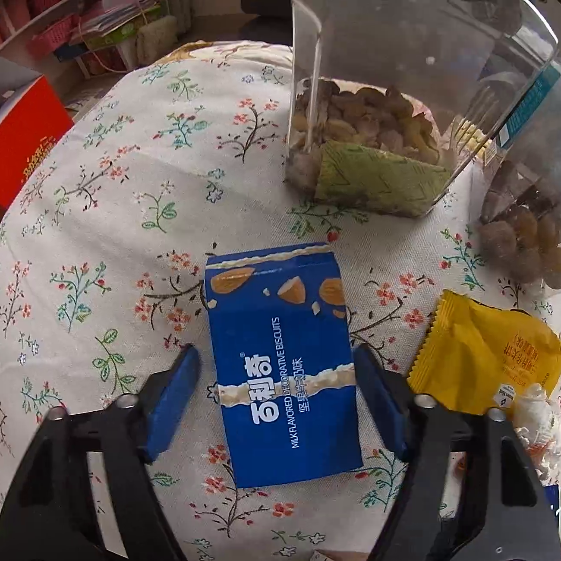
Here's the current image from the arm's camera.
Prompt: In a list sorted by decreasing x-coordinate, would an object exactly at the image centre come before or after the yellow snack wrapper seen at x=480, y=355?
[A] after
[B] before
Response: [A]

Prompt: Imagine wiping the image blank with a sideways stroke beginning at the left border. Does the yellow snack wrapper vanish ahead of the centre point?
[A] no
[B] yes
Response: [A]

